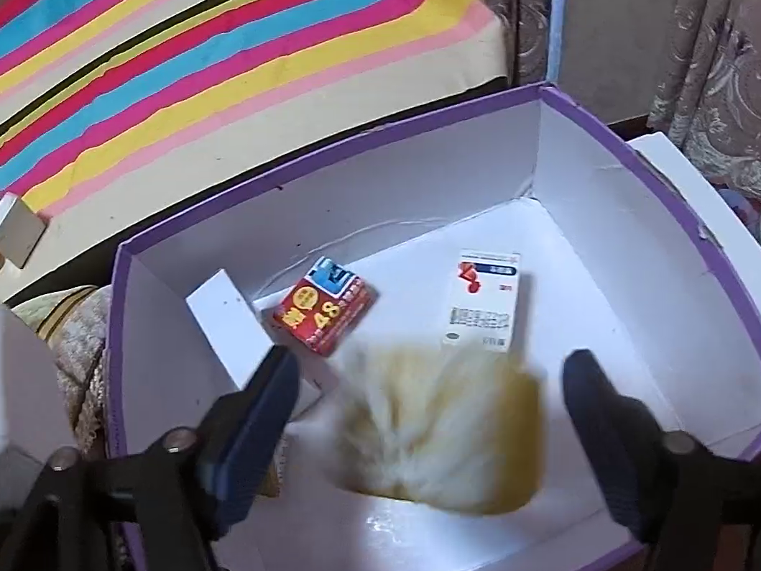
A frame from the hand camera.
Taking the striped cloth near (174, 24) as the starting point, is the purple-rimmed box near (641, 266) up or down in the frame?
Down.
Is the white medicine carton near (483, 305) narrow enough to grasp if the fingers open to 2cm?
Nope.
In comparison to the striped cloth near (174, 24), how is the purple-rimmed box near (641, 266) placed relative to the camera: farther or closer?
Closer.
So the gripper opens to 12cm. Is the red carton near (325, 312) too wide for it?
Nope.
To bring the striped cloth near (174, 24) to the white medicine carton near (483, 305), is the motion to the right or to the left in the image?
Right.
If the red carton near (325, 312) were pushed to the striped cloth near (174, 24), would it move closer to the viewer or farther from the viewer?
Farther.
